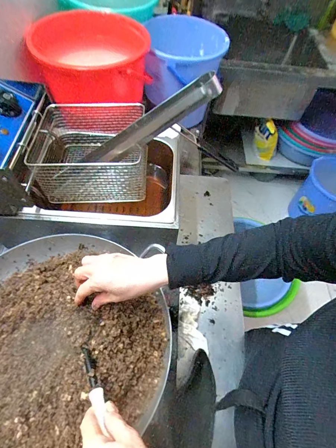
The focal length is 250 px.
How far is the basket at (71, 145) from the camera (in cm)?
54.2
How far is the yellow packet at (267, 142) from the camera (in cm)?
151.3
